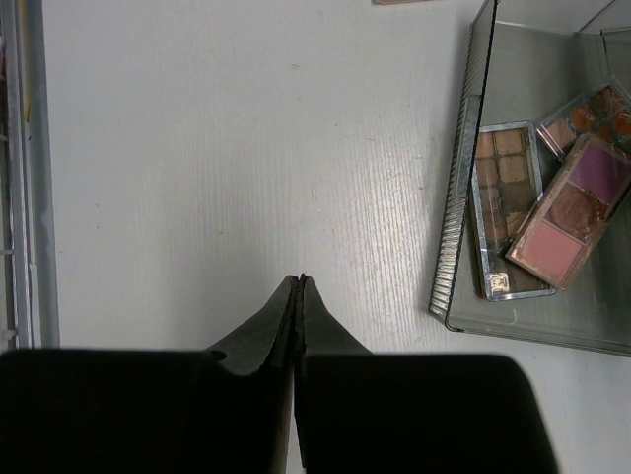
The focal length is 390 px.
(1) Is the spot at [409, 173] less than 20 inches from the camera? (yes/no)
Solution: yes
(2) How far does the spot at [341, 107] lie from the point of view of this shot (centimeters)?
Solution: 30 centimeters
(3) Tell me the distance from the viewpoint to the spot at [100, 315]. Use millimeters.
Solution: 300 millimeters
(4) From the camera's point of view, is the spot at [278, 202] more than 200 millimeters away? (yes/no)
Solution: yes
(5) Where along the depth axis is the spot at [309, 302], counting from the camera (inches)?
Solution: 4 inches
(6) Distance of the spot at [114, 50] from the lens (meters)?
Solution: 0.31 meters
